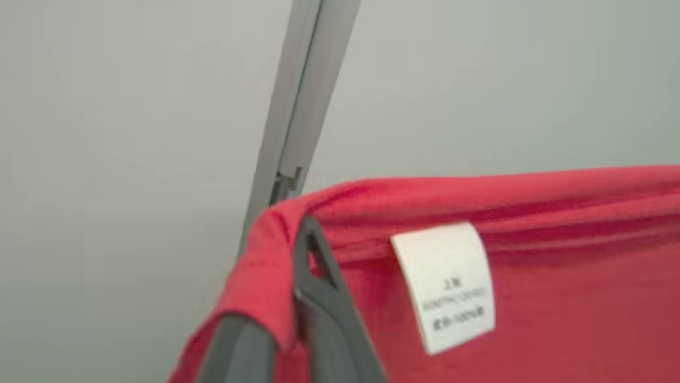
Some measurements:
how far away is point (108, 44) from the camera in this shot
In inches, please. Looks like 12.8 inches.
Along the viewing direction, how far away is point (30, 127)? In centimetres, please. 32.6 centimetres from the camera.
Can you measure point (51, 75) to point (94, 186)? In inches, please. roughly 4.6 inches
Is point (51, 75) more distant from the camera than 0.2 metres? yep
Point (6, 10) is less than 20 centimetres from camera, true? nope
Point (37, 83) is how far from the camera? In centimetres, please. It's 31.2 centimetres away.
